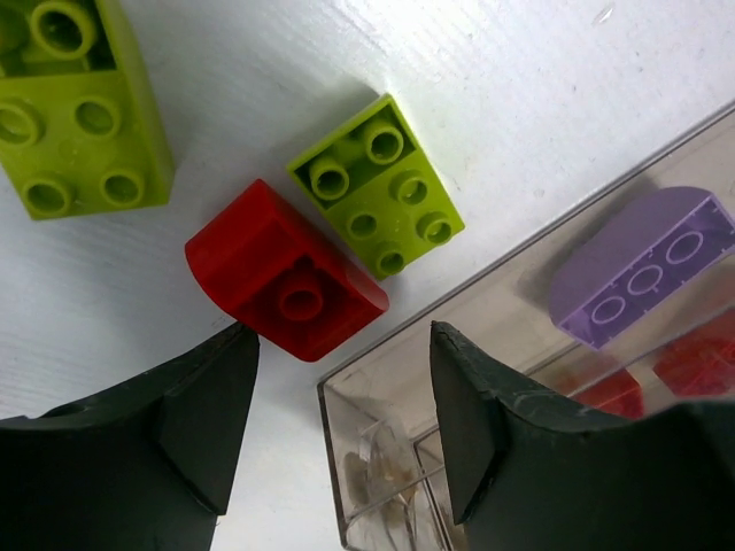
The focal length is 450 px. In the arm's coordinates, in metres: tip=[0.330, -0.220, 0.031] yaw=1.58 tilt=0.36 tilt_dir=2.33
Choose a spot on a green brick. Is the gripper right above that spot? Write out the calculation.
Green brick: pixel (369, 177)
Going straight down, the gripper lands at: (342, 330)
Error right in the picture ≈ 0.008 m
Error up in the picture ≈ 0.053 m
Picture right, in the arm's axes = (cos(yaw), sin(yaw)) = (cos(1.58), sin(1.58)) = (-0.009, 1.000)
Picture up, in the arm's axes = (-sin(yaw), cos(yaw)) = (-1.000, -0.009)
Move = error right × picture right + error up × picture up = 0.008 × (-0.009, 1.000) + 0.053 × (-1.000, -0.009) = (-0.053, 0.008) m
Goal = tip + move = (0.330, -0.220) + (-0.053, 0.008) = (0.277, -0.212) m
Length of the move = √((-0.053)² + 0.008²) = 0.054 m
Lined up (within 0.02 m)? 0.054 ≥ 0.02, so no
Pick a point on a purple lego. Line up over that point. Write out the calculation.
Purple lego: pixel (667, 235)
Going straight down, the gripper lands at: (342, 330)
Error right in the picture ≈ 0.110 m
Error up in the picture ≈ 0.024 m
Picture right, in the arm's axes = (cos(yaw), sin(yaw)) = (cos(1.58), sin(1.58)) = (-0.009, 1.000)
Picture up, in the arm's axes = (-sin(yaw), cos(yaw)) = (-1.000, -0.009)
Move = error right × picture right + error up × picture up = 0.110 × (-0.009, 1.000) + 0.024 × (-1.000, -0.009) = (-0.025, 0.110) m
Goal = tip + move = (0.330, -0.220) + (-0.025, 0.110) = (0.305, -0.110) m
Length of the move = √((-0.025)² + 0.110²) = 0.113 m
Already lined up (within 0.02 m)? 0.113 ≥ 0.02, so no
